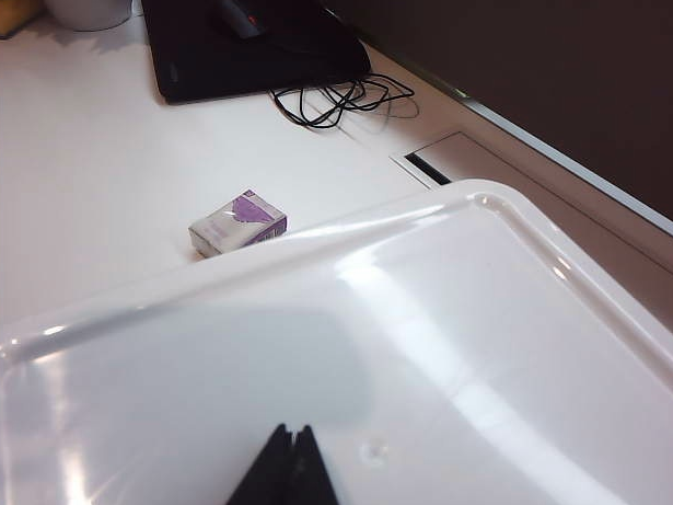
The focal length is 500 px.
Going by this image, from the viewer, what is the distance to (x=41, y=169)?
53.8 centimetres

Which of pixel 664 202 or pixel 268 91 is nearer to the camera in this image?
pixel 664 202

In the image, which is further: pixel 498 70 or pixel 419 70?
pixel 419 70

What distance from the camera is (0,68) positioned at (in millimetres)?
671

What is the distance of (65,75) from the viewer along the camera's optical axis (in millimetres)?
663

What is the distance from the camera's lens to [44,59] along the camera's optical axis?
0.687 metres

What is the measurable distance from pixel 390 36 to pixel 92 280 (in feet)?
1.613

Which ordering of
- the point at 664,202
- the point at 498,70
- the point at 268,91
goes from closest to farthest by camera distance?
the point at 664,202
the point at 498,70
the point at 268,91

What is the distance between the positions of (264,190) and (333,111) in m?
0.164

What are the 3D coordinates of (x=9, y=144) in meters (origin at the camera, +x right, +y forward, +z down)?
(-0.368, 0.565, -0.122)

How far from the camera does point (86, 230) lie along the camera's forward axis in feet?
1.580

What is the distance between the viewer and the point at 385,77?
677 millimetres

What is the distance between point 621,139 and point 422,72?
0.277 meters

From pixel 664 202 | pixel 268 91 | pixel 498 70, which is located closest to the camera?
pixel 664 202

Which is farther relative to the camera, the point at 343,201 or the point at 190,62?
the point at 190,62

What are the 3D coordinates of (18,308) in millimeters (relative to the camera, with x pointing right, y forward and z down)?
(-267, 422, 47)

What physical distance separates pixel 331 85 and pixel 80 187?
33.1cm

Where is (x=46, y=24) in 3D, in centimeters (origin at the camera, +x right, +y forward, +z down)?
(-43.6, 75.5, -34.3)

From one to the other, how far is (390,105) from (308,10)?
0.239 meters

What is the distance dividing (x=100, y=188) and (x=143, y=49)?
0.293 m

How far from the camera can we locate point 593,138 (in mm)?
505

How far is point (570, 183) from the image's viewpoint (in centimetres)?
54.0

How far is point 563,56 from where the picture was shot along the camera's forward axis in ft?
1.596
